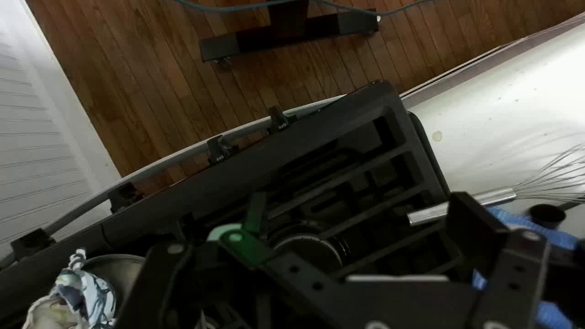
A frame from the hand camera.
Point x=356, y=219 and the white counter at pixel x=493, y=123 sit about twenty-one centimetres from each other.
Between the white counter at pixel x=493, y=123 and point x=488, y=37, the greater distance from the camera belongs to point x=488, y=37.
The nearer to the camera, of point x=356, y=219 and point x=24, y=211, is point x=356, y=219.
